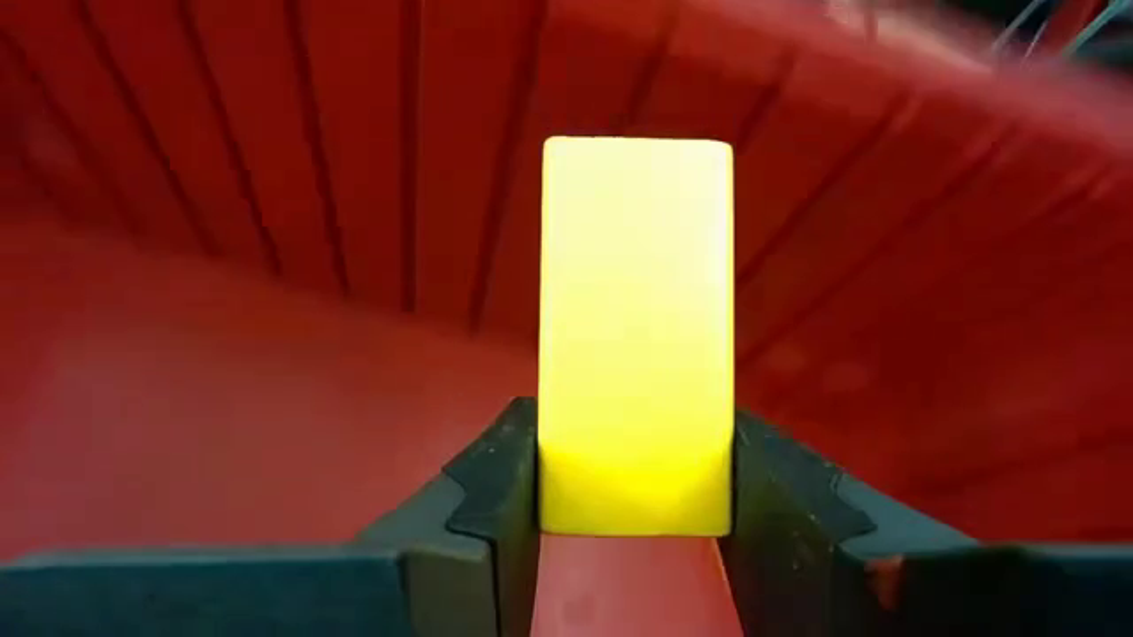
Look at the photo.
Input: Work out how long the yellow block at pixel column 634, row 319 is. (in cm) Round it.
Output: About 6 centimetres
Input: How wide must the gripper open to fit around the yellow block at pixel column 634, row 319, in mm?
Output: About 30 millimetres
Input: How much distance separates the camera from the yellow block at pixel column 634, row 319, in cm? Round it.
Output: About 9 centimetres
